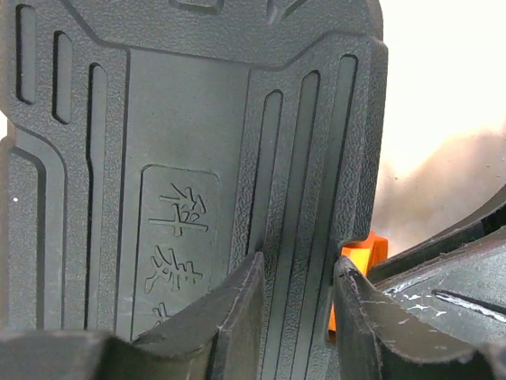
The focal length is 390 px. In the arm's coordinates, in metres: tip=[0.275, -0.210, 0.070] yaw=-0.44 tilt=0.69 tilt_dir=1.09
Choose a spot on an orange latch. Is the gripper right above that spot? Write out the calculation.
Orange latch: at (366, 253)
Going straight down, the gripper lands at: (297, 265)
Gap right in the picture ≈ 0.027 m
Gap up in the picture ≈ 0.004 m
Picture right, in the arm's axes = (cos(yaw), sin(yaw)) = (cos(-0.44), sin(-0.44)) = (0.905, -0.426)
Picture up, in the arm's axes = (-sin(yaw), cos(yaw)) = (0.426, 0.905)
Move = gap right * picture right + gap up * picture up = 0.027 * (0.905, -0.426) + 0.004 * (0.426, 0.905) = (0.026, -0.008) m
Target = tip + move = (0.275, -0.210) + (0.026, -0.008) = (0.301, -0.218) m
Length of the move = sqrt(0.026^2 + (-0.008)^2) = 0.027 m
Lined up (within 0.02 m)? 0.027 >= 0.02, so no
